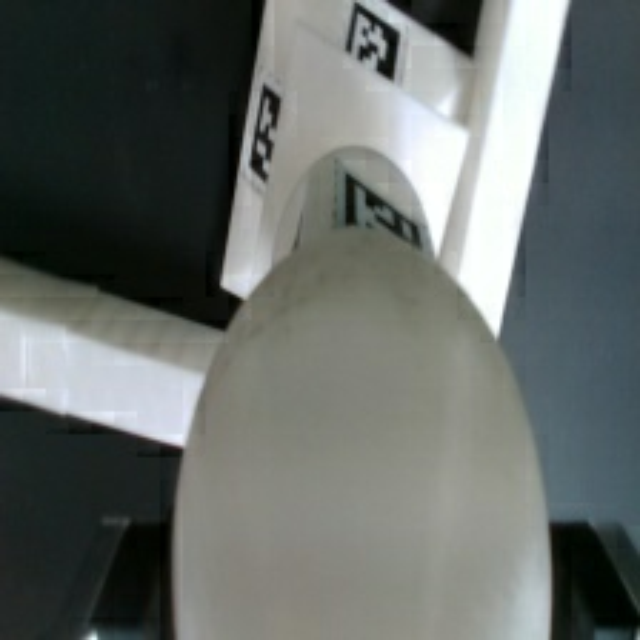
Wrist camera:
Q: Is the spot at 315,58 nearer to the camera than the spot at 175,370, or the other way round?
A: The spot at 315,58.
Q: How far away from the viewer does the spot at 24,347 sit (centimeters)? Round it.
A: 18 centimeters.
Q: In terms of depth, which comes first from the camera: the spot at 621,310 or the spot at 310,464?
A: The spot at 310,464.
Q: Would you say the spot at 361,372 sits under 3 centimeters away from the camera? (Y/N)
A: N.
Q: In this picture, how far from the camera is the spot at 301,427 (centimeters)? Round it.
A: 7 centimeters.
